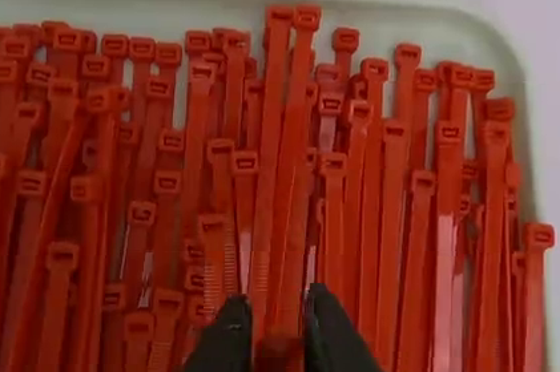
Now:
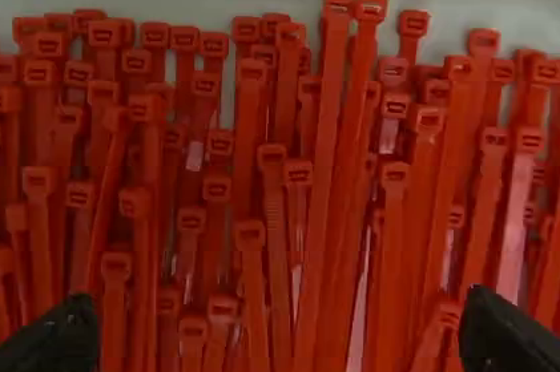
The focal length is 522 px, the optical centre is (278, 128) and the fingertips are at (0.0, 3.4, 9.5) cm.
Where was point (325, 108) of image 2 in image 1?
[268, 106]
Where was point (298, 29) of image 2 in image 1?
[243, 39]
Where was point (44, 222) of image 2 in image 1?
out of view
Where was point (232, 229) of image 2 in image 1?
[181, 221]
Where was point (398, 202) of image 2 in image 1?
[338, 190]
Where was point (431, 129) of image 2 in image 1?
[363, 121]
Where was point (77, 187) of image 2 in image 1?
[30, 174]
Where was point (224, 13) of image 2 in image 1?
[178, 29]
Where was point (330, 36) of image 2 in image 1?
[272, 43]
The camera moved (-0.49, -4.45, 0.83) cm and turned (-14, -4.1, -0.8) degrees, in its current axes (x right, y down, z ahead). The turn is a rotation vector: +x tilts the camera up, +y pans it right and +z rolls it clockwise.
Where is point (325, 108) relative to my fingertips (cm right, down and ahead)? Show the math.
Match in image 1: (268, 106)
Lens distortion: small
With the camera's turn undone = (268, 106) rotated by (14, 4.1, 0.8) degrees = (307, -26)
Parallax in y = -26 - 108 = -134 px
Pixels from centre = -26 - 128 = -154 px
Depth = (focal length * move down - pixels from centre * move ahead) / parallax = (522 * (-4.45) - (-154) * 0.83) / (-134) = (-2322.9 - (-127.82)) / (-134) = -2195.08 / (-134) = 16.4 cm
Right of the camera = (x - centre x) * depth / focal length = (325 - 278) * 16.4 / 522 = 1.5 cm
Down from the camera = (y - centre y) * depth / focal length = (108 - 128) * 16.4 / 522 = -0.6 cm
From the fingertips = (right, down, depth) - fingertips = (1.5, -0.6, 16.4) - (0.0, 3.4, 9.5) = (1.5, -4.0, 6.9) cm
If I closed now, would that point be between the fingertips? no
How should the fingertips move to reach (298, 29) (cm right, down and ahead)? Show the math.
Match in image 1: (243, 39)
Lens distortion: small
With the camera's turn undone = (243, 39) rotated by (14, 4.1, 0.8) degrees = (282, -101)
Parallax in y = -101 - 29 = -130 px
Pixels from centre = -101 - 128 = -229 px
Depth = (focal length * move down - pixels from centre * move ahead) / parallax = (522 * (-4.45) - (-229) * 0.83) / (-130) = (-2322.9 - (-190.07)) / (-130) = -2132.83 / (-130) = 16.4 cm
Right of the camera = (x - centre x) * depth / focal length = (298 - 278) * 16.4 / 522 = 0.6 cm
Down from the camera = (y - centre y) * depth / focal length = (29 - 128) * 16.4 / 522 = -3.1 cm
From the fingertips = (right, down, depth) - fingertips = (0.6, -3.1, 16.4) - (0.0, 3.4, 9.5) = (0.6, -6.5, 6.9) cm
If I closed now, would that point be between the fingertips? no
